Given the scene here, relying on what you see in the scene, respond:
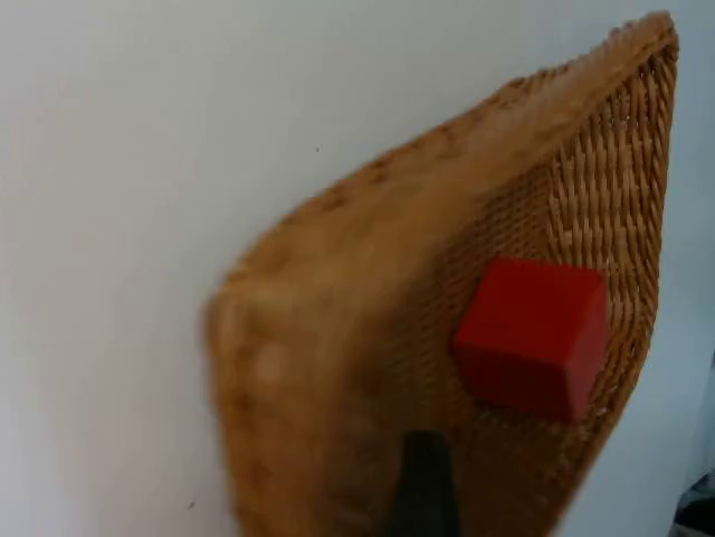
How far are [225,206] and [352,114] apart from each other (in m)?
0.067

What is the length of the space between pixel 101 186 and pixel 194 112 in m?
0.037

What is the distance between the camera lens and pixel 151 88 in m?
0.192

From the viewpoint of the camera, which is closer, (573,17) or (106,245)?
(106,245)

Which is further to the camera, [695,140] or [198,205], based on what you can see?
[695,140]

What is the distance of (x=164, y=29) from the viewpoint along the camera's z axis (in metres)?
0.192

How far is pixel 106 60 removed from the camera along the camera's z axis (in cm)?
18.1

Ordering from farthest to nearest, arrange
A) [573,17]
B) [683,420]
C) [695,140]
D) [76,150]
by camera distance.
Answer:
[683,420] → [695,140] → [573,17] → [76,150]

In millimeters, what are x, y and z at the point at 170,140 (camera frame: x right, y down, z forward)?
(-55, -40, 198)

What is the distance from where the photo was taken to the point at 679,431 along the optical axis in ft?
2.243

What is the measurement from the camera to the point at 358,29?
25.0cm

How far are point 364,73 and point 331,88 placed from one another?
0.019m

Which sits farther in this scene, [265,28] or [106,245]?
[265,28]

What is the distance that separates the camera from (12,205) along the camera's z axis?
0.168m

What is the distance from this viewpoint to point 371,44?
0.257 meters

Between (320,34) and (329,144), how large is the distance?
0.037 metres

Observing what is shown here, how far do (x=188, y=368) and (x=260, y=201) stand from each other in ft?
0.193

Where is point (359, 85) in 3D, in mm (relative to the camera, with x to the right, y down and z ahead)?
(-1, -72, 255)

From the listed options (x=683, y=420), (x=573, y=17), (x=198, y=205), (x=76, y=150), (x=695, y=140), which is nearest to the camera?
(x=76, y=150)

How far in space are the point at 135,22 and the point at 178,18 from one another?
0.014m

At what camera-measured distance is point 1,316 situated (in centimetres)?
17.1

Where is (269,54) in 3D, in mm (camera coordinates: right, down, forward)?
(-30, -73, 221)

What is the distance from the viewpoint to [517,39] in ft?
1.104
